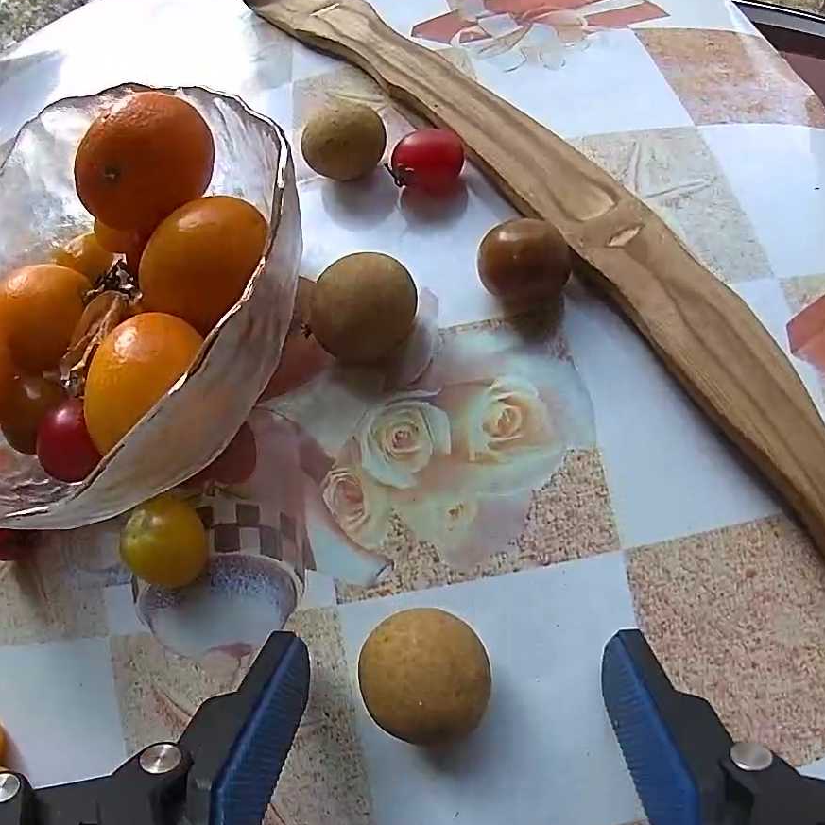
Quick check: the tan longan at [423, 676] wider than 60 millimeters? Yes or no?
No.

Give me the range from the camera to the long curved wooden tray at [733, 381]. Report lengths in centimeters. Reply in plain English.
The long curved wooden tray at [733, 381] sits 12.1 centimeters from the camera.

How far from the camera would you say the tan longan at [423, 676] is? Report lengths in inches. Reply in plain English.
The tan longan at [423, 676] is at a depth of 4.1 inches.

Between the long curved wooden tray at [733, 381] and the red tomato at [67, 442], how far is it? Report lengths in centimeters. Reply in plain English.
The 3D distance between the red tomato at [67, 442] and the long curved wooden tray at [733, 381] comes to 16.0 centimeters.

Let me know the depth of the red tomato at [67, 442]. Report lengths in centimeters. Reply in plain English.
Looking through the camera, the red tomato at [67, 442] is about 12.0 centimeters away.

